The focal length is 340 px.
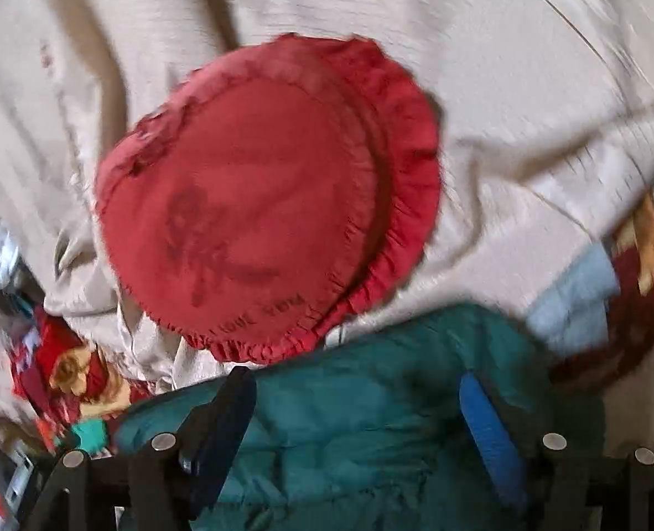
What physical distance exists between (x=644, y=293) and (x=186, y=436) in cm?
33.6

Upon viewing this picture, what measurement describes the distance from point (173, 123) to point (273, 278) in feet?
0.61

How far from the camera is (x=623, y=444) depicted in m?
0.13

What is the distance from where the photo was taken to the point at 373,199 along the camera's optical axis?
1.019ft

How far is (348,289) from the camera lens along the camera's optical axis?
358 millimetres

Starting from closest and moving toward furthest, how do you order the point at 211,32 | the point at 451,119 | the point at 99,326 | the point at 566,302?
1. the point at 566,302
2. the point at 451,119
3. the point at 211,32
4. the point at 99,326

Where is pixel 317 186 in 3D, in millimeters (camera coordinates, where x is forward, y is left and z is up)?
(302, 9, 71)

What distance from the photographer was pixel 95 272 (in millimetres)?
542

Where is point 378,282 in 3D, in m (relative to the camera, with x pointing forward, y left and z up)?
(0.351, -0.053, -0.017)

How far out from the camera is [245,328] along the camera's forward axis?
14.80 inches

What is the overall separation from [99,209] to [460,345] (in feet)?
1.44

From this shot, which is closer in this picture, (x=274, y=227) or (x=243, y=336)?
(x=274, y=227)

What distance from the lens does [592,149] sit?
21.3 cm

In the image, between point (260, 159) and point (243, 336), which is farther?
point (243, 336)

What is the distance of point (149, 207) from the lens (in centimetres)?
33.2

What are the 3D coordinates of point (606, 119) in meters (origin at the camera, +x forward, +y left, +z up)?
(0.193, -0.228, 0.127)

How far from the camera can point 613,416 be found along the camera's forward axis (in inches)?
5.90

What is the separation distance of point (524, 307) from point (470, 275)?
0.07m

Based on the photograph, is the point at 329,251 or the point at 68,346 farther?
the point at 68,346

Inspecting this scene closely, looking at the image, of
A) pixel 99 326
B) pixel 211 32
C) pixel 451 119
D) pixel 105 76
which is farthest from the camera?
pixel 99 326

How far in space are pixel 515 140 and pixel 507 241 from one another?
9.6 centimetres

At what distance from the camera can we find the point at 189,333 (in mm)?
415

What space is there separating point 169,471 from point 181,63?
0.48m
